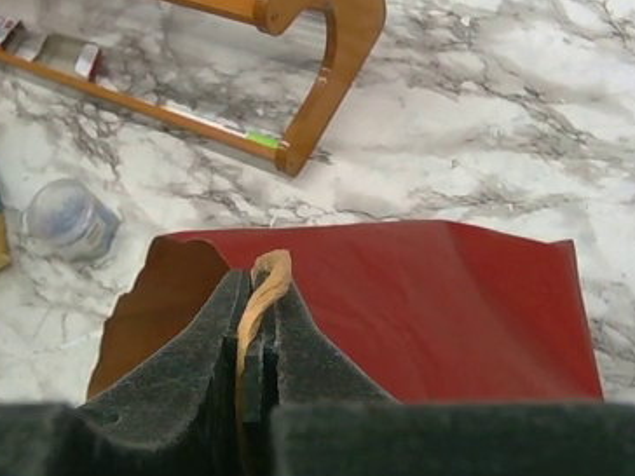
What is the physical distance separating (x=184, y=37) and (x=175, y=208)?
0.652 ft

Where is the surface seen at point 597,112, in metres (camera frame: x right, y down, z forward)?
(0.225, -0.101, 0.555)

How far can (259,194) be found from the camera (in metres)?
0.591

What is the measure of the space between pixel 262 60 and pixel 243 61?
0.019 meters

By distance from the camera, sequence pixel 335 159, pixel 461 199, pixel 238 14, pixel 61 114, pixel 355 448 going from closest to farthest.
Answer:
pixel 355 448, pixel 238 14, pixel 461 199, pixel 335 159, pixel 61 114

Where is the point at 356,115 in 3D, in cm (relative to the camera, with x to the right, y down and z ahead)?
(3.4, -10.8, 60.3)

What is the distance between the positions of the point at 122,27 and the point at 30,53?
0.108 m

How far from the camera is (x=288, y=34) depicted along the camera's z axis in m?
0.660

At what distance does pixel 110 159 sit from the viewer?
25.30 inches

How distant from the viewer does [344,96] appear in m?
0.614

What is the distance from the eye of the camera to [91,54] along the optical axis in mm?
678

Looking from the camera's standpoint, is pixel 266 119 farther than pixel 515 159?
Yes

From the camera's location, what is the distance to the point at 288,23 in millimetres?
483

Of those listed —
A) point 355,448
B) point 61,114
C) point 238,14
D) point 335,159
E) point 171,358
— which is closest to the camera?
point 355,448

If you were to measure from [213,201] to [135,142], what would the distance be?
11.2 centimetres

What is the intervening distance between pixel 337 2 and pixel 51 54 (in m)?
0.343

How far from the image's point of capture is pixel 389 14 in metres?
0.644

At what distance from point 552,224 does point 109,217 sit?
366 millimetres

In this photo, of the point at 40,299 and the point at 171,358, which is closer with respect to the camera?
the point at 171,358

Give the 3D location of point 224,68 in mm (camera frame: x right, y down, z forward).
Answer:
(-91, -165, 658)

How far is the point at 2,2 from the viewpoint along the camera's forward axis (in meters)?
0.778

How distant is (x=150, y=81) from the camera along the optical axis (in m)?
0.672

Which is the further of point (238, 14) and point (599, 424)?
point (238, 14)
